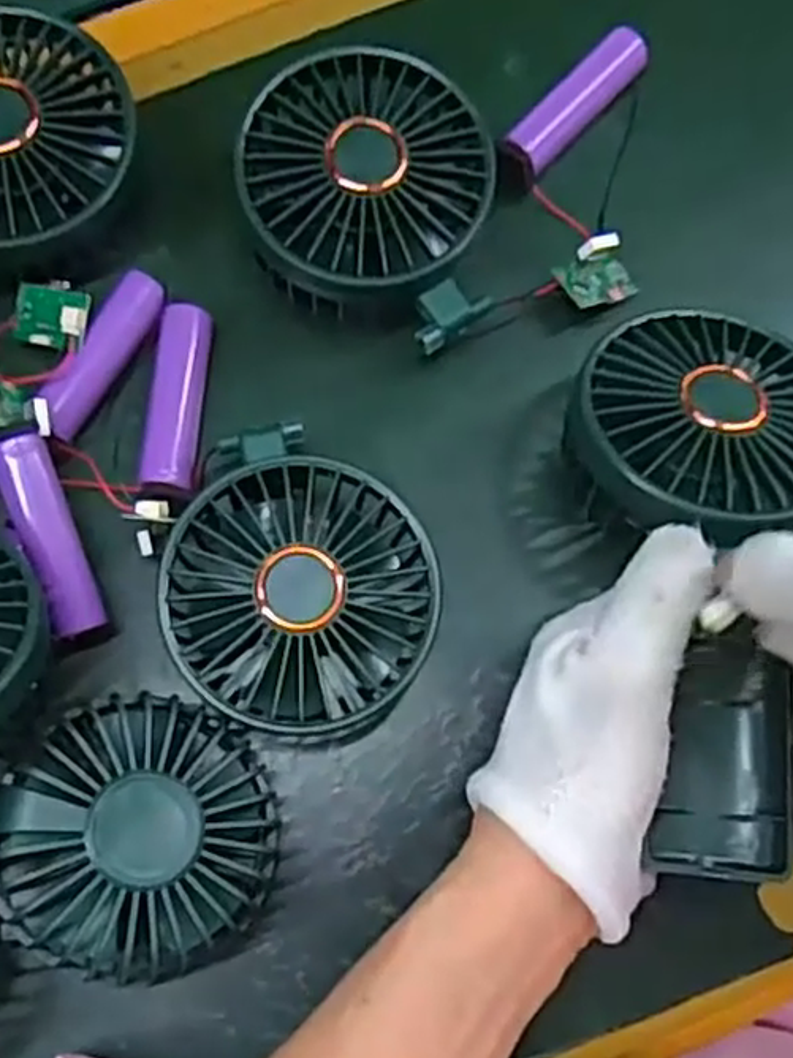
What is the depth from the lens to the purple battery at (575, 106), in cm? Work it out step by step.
Edge pixels: (517, 160), (643, 36)
True span parallel to the image plane ≈ 6.7 cm
Apparent span = sqrt((643 - 517)^2 + (160 - 36)^2) = 177 px
Focal length ≈ 1010 px
Depth = focal length * true span / apparent span = 1010 * 6.7 / 177 = 38.2 cm
